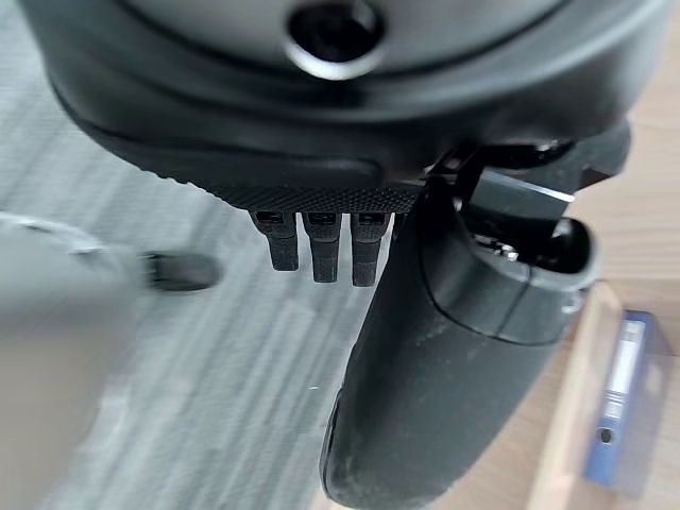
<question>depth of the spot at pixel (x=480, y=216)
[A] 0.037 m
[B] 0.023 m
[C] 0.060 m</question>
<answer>C</answer>
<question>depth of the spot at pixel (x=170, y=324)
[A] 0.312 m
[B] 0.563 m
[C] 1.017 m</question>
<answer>B</answer>
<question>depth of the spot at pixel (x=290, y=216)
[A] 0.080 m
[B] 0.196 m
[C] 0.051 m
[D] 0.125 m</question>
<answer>D</answer>
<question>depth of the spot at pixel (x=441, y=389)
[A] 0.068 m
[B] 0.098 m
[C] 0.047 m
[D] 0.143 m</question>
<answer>A</answer>
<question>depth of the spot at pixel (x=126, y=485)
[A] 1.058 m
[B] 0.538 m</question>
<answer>B</answer>
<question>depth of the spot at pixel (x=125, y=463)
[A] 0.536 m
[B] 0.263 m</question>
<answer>A</answer>
